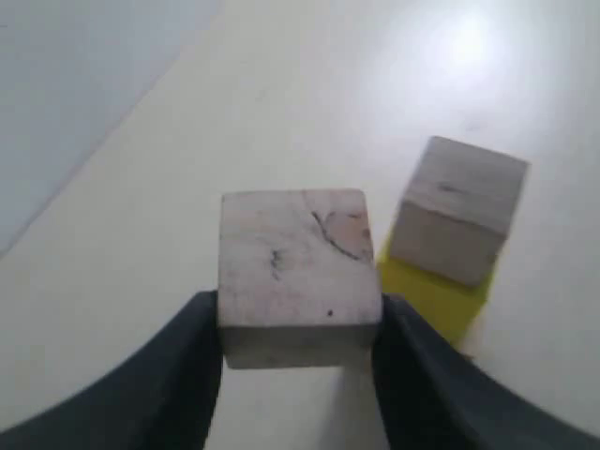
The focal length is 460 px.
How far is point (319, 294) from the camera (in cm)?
10.8
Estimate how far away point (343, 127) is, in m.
0.522
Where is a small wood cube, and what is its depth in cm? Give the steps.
Location: (301, 291)
Edges: (297, 191), (301, 366)
Span in pixels = sqrt((301 - 297)^2 + (366 - 191)^2) = 175 px
Physical span: about 4.4 cm
Distance from the camera = focal length * physical span / span in pixels = 460 * 4.4 / 175 = 11.6 cm
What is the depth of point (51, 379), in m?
0.356
